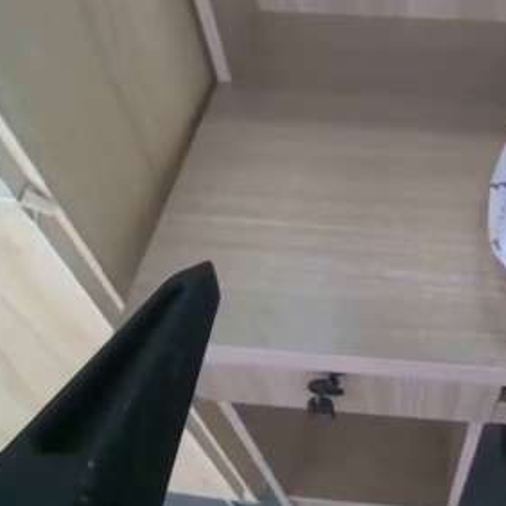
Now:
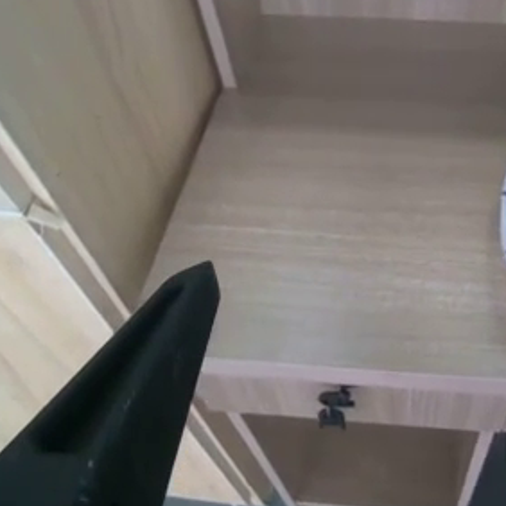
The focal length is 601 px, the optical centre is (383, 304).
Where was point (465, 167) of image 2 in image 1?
[456, 161]
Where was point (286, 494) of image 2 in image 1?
[278, 488]
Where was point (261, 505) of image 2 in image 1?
[253, 500]
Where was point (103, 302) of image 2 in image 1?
[96, 290]
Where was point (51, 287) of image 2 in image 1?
[45, 274]
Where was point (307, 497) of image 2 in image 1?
[300, 492]
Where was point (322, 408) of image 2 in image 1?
[311, 396]
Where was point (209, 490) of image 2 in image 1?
[202, 484]
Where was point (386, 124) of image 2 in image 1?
[379, 119]
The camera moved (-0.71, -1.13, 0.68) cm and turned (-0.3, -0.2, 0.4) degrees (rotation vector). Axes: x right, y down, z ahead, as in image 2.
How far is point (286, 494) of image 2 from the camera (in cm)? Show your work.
Match in image 1: (278, 488)
Lens distortion: small
With the camera's turn undone = (278, 488) rotated by (0.3, 0.2, -0.4) degrees = (282, 485)
Parallax in y = 485 - 494 = -9 px, too small to triangulate
Depth by eye: about 89.8 cm
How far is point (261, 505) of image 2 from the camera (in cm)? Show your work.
Match in image 1: (253, 500)
Lens distortion: small
With the camera's turn undone = (253, 500) rotated by (0.3, 0.2, -0.4) degrees = (257, 497)
Parallax in y = 497 - 505 = -8 px, too small to triangulate
Depth by eye: about 104.6 cm
